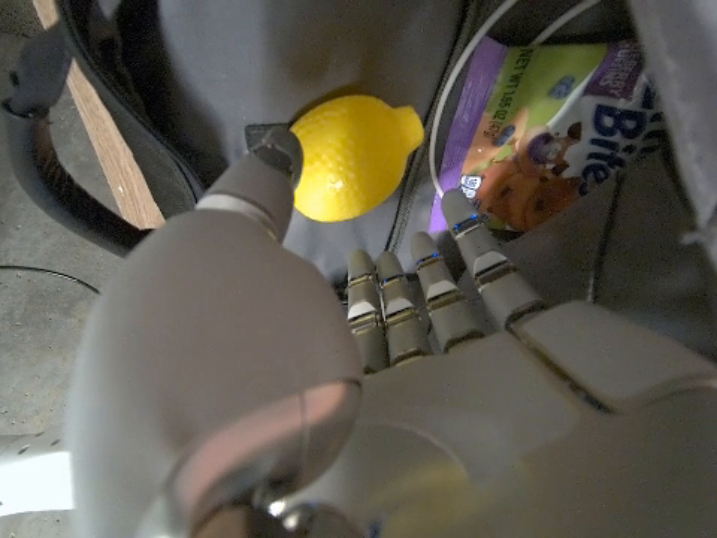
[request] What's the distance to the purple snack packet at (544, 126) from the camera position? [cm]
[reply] ~20.7cm
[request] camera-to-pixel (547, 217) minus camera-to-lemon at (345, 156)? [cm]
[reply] ~7.3cm
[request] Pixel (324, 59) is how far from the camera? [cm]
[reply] ~17.9cm
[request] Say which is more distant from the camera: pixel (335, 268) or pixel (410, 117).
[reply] pixel (335, 268)
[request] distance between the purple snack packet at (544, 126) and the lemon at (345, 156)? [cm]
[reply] ~12.8cm
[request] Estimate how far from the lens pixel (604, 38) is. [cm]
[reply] ~17.0cm
